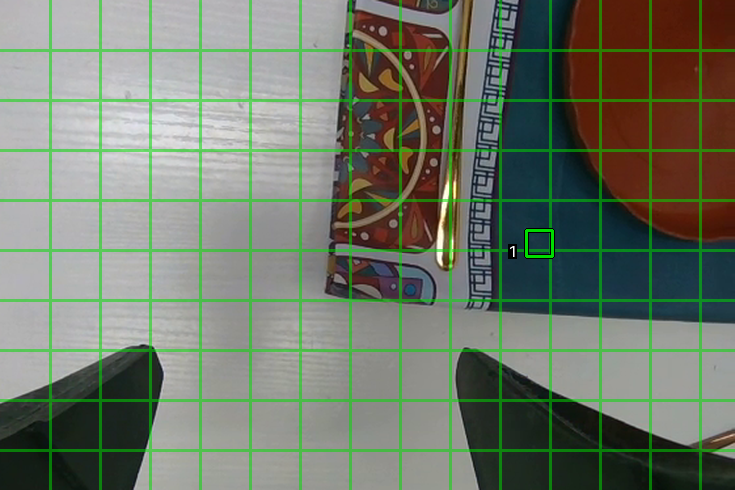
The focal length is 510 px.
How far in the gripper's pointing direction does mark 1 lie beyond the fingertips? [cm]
Mark 1 is 11.1 cm ahead.

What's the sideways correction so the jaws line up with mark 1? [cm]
Something like 11.7 cm right.

